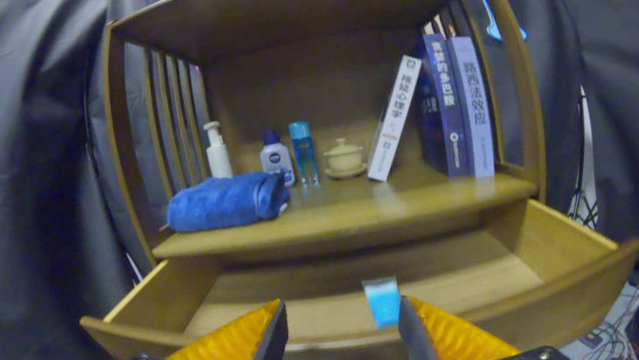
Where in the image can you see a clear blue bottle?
[304,152]

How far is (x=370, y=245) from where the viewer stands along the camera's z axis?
1.530 feet

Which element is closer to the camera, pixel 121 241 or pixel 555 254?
pixel 555 254

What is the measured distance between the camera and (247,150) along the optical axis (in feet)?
2.154

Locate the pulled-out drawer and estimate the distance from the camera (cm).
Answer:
(562, 295), 12.9 cm

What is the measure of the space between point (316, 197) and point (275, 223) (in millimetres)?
114

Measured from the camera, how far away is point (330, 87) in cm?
61.9

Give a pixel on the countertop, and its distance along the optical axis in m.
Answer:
(388, 204), 0.359 m

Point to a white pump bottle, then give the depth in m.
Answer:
(218, 150), 0.562 m

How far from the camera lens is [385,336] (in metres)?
0.148

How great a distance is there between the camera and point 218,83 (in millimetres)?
619

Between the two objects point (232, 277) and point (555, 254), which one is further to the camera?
point (232, 277)

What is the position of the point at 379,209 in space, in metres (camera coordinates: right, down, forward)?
(0.074, 0.042, 0.350)

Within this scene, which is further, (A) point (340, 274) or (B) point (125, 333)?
(A) point (340, 274)

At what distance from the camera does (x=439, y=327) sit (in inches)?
3.86

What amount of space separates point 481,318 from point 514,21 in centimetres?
41.3

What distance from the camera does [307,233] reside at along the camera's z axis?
319mm

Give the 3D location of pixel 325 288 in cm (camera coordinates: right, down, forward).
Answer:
(0.6, 17.4, 37.7)

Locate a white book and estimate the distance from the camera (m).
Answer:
(395, 118), 0.463 m

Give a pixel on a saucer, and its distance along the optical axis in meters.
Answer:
(346,175), 0.561 meters

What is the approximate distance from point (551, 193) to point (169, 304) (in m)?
1.150

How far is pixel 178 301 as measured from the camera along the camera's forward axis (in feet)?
1.080

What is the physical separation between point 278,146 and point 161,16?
0.380 metres
